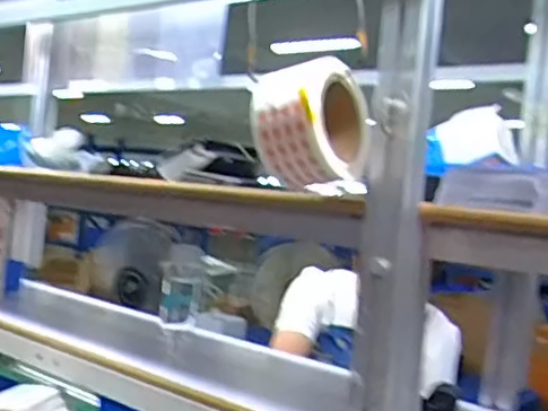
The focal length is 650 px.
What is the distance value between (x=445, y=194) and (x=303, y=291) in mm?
889

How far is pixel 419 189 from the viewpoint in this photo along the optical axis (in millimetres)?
615

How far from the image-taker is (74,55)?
164.5 centimetres

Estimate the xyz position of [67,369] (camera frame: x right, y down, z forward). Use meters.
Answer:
(-0.323, 0.257, 1.015)

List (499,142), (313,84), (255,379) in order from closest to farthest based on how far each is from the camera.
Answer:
(313,84) → (499,142) → (255,379)

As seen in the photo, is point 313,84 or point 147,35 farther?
point 147,35

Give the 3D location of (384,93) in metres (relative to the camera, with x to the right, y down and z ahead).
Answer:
(0.104, -0.105, 0.613)

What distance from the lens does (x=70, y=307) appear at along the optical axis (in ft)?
4.04

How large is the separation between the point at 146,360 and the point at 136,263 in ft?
3.31

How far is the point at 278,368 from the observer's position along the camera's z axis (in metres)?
1.04

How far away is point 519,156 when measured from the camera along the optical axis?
3.040 ft

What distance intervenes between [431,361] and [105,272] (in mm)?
1144

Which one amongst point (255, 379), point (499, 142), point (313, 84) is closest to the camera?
point (313, 84)

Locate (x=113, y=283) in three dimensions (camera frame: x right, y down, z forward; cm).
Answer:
(-51.5, 25.2, 208.6)

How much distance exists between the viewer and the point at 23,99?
1681mm

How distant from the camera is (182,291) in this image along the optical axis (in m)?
1.12

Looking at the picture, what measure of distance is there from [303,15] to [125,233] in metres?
1.11

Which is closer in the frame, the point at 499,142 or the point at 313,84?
the point at 313,84

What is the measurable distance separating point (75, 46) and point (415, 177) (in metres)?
1.27

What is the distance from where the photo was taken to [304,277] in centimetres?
149.7

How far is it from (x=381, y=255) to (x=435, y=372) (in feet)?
3.52

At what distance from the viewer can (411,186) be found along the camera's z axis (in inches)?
23.95

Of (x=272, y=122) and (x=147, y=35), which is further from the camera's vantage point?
(x=147, y=35)
